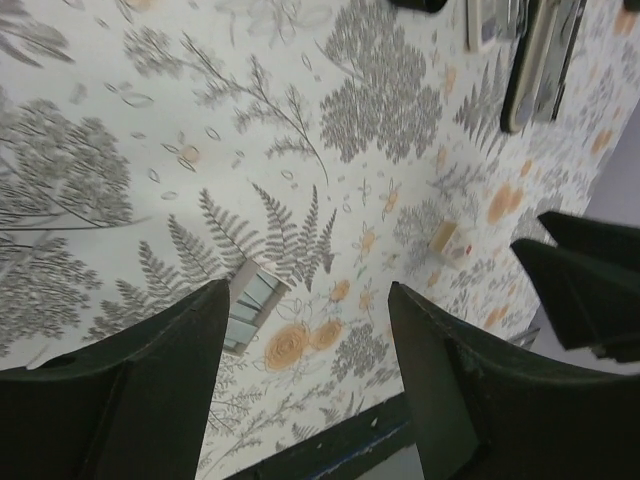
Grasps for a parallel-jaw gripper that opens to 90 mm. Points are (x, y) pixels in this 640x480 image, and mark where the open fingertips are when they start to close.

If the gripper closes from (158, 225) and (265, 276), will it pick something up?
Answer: No

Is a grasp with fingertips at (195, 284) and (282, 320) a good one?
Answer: Yes

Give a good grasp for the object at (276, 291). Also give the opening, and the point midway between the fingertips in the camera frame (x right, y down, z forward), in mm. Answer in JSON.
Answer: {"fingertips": [[212, 282], [276, 314]], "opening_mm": 59, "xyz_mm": [-39, 34, 234]}

